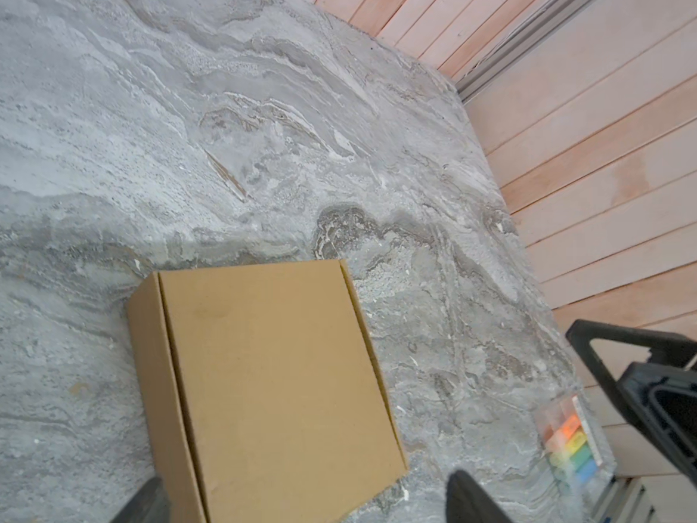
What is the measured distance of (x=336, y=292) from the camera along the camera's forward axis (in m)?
0.28

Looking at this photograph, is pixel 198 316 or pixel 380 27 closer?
pixel 198 316

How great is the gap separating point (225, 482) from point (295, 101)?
36.4 cm

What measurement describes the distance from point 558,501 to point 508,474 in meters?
0.10

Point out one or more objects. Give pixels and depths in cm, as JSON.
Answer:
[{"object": "box", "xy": [273, 407], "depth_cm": 21.6}]

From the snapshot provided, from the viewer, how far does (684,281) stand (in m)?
0.66

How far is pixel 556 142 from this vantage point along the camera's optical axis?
0.76 m

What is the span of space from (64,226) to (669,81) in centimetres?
81.8

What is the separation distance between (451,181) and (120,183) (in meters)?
0.49

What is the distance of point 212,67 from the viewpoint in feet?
1.21

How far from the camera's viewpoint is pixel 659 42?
66.6 cm

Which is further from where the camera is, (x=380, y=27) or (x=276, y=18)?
(x=380, y=27)

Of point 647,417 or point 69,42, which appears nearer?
point 647,417

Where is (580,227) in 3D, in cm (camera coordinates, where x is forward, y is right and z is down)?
(74.4, 39.8, -5.5)

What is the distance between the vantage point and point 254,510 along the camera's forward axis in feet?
0.62

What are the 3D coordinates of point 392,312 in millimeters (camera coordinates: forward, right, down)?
(417, 43, 50)

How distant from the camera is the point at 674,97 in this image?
2.162 feet

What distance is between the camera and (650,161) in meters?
0.68
